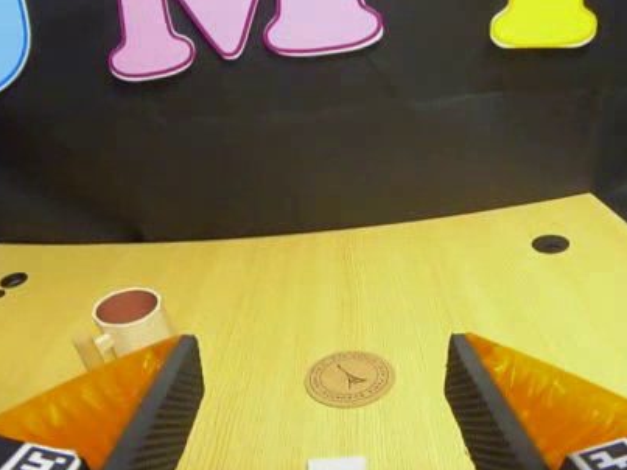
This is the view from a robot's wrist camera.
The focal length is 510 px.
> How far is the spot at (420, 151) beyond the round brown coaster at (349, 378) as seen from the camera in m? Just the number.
0.189
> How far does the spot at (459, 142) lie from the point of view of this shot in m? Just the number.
0.678
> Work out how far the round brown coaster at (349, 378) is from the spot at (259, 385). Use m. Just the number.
0.092
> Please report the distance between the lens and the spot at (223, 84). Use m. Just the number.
0.610
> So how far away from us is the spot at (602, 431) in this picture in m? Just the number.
0.092
